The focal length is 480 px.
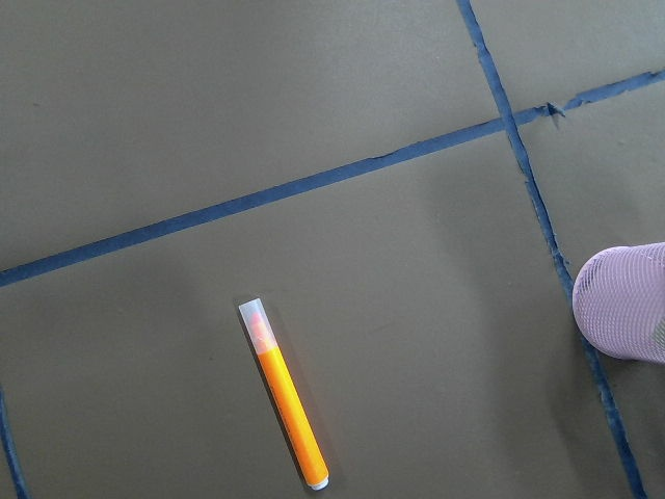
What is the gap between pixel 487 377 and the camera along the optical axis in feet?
1.126

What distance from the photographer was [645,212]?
0.365m

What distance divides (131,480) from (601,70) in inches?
17.79

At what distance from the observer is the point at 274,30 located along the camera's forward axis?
0.355 m

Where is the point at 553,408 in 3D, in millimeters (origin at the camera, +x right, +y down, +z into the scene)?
(157, 111, 345)

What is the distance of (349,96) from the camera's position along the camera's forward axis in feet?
1.165

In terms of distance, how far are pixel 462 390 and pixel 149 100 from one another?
0.992 ft

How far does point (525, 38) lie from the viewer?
0.371 meters

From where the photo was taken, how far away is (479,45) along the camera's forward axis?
0.367m

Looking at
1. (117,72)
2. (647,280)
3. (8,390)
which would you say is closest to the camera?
(647,280)

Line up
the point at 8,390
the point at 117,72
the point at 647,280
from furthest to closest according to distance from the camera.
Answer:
the point at 117,72 → the point at 8,390 → the point at 647,280

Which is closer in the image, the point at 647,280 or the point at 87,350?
the point at 647,280

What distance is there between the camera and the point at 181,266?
33.4cm

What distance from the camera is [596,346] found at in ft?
1.143

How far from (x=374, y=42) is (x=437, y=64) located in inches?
1.99

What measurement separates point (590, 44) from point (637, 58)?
0.130 ft

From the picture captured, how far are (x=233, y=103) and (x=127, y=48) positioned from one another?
8.5 cm

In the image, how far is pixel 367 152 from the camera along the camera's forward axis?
352mm

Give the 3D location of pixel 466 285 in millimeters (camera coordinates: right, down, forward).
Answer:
(96, 24, 349)

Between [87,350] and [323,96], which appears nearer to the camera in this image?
[87,350]

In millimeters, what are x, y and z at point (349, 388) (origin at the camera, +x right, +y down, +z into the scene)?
(12, 94, 335)

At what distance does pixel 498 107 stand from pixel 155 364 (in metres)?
0.308
